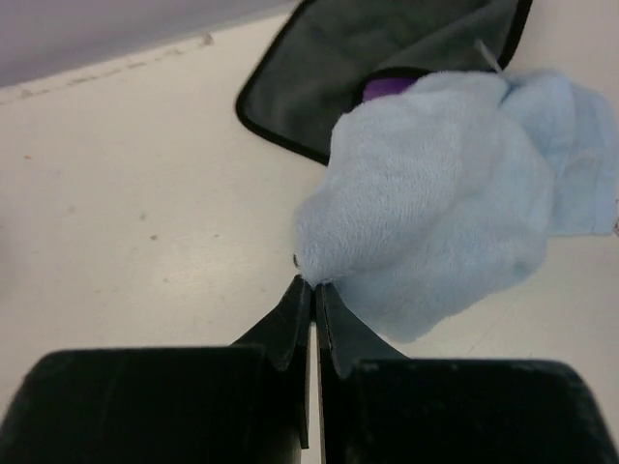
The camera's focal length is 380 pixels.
The spot at pixel (445, 162) lies at roughly 155 millimetres from the camera.
Of the pair the spot at pixel (442, 298) and the spot at pixel (241, 208), the one farther out is the spot at pixel (241, 208).
From the viewpoint of this photo, the spot at pixel (203, 239) is 392 millimetres away.
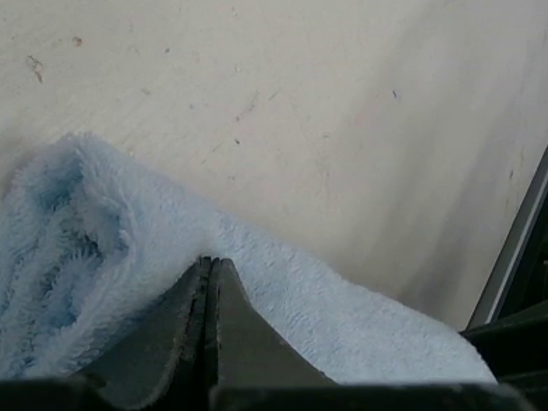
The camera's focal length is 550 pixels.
The spot at pixel (313, 285) lies at roughly 170 millimetres from the camera.
Of the pair the spot at pixel (133, 127) and the spot at pixel (225, 6), the one farther out is the spot at pixel (225, 6).
From the viewpoint of this photo, the spot at pixel (269, 157) is 209 millimetres away.
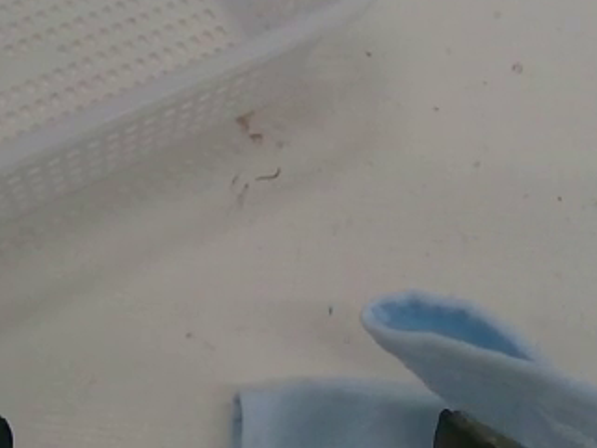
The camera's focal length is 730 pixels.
The spot at pixel (92, 261) lies at roughly 395 millimetres from the camera.
Of the pair the spot at pixel (79, 32) and the spot at pixel (328, 346), the one farther out is the spot at pixel (79, 32).
From the viewpoint of this photo, the spot at pixel (69, 398) is 357 millimetres away.
